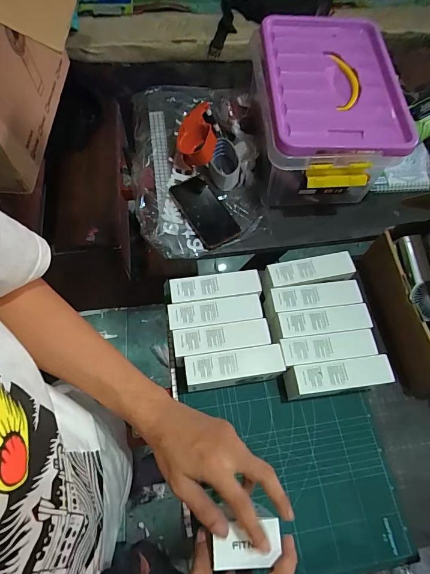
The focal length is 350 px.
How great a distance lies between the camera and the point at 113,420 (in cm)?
53.7

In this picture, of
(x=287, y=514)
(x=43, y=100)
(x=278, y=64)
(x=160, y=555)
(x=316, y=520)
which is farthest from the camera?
(x=160, y=555)

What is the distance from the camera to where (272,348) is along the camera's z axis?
511 mm

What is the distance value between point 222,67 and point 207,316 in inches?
43.79

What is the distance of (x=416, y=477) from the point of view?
0.518 meters

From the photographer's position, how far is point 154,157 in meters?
0.746

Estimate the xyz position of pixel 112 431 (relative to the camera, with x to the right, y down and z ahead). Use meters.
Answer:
(-0.157, 0.221, 0.529)

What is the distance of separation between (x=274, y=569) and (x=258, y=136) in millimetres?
717

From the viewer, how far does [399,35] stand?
129.9 cm

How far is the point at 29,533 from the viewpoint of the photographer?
0.722 ft

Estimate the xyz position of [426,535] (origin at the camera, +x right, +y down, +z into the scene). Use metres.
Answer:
(0.299, 0.351, 0.488)

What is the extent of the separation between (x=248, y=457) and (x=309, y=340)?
212 millimetres

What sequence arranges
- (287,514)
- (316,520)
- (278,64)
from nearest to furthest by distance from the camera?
(287,514), (316,520), (278,64)

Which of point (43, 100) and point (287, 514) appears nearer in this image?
point (287, 514)

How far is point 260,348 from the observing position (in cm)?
51.1

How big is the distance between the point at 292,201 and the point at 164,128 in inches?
13.26

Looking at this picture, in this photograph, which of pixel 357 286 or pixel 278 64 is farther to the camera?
pixel 278 64

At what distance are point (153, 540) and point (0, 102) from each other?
1367 mm

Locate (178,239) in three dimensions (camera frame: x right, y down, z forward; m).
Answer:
(-0.070, -0.092, 0.664)

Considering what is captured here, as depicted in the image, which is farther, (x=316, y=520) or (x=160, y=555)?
(x=160, y=555)

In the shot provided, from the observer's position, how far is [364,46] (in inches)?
26.95

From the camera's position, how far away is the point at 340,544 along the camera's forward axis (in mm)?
475

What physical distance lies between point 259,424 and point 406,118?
54.9cm
